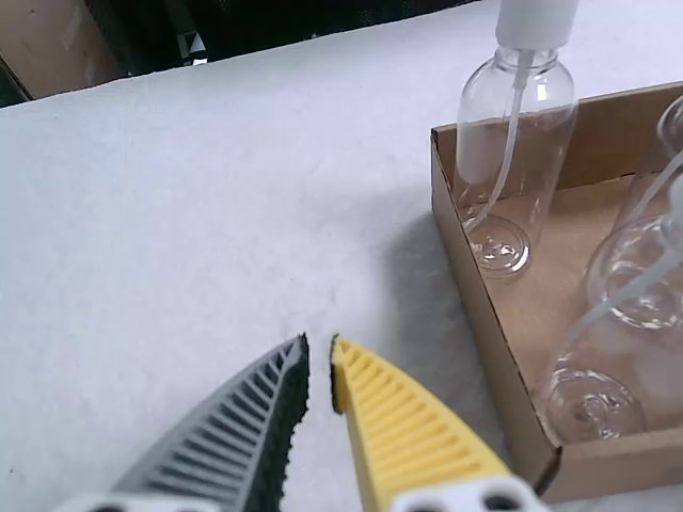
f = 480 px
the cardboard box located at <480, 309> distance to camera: 18.0cm.
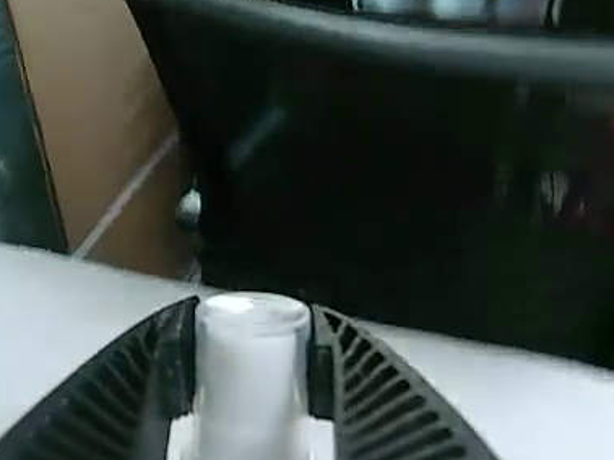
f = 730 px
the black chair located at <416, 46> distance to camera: 48.1cm.
